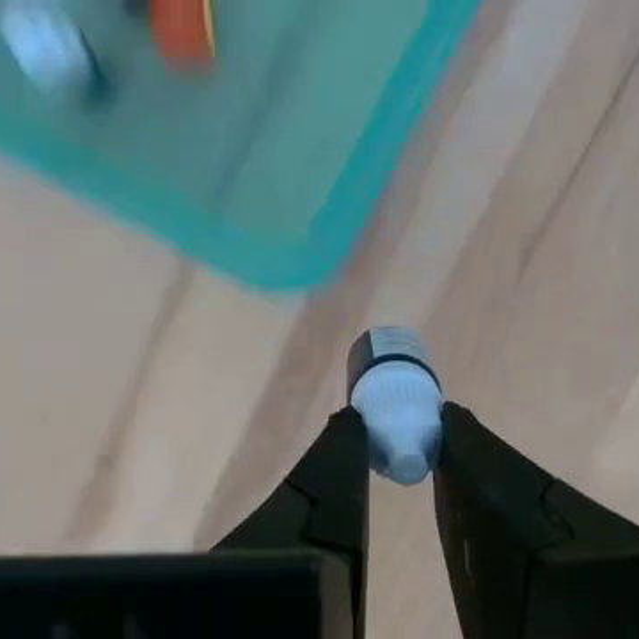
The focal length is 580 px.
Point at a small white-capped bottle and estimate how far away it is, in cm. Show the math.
Location: (393, 400)
Opposite edges: (361, 417), (441, 389)
Apparent size = √((441 − 361)² + (417 − 389)²) = 85 px
Real size ≈ 1.5 cm
Depth = focal length × real size / apparent size = 580 × 1.5 / 85 = 10.2 cm
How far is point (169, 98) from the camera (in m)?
0.206
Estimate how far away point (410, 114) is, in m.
0.216
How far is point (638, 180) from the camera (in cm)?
23.3
